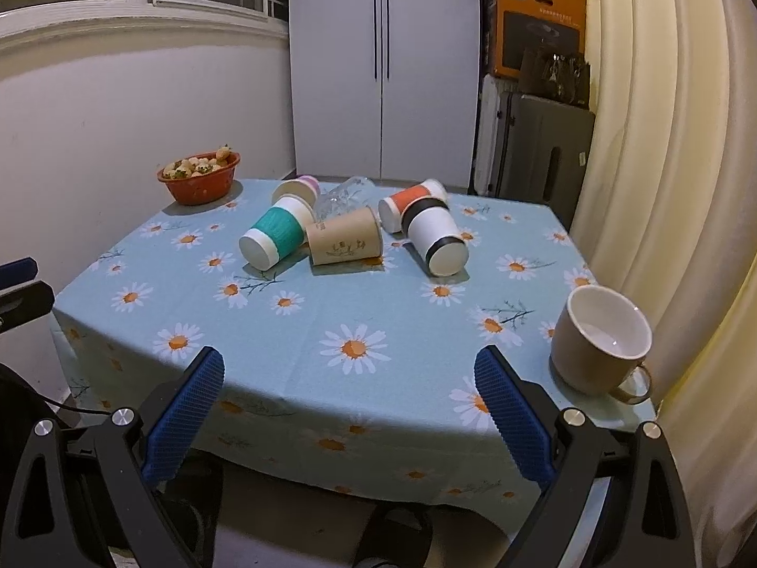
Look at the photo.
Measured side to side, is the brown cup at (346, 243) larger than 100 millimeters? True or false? false
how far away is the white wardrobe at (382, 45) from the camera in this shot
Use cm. 138.1 centimeters
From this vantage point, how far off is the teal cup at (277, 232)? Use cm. 39.8 centimeters
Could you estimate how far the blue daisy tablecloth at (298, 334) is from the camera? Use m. 0.318 meters
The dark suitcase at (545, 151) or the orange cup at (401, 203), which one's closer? the orange cup
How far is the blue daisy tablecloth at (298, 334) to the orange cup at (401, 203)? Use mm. 250 millimeters
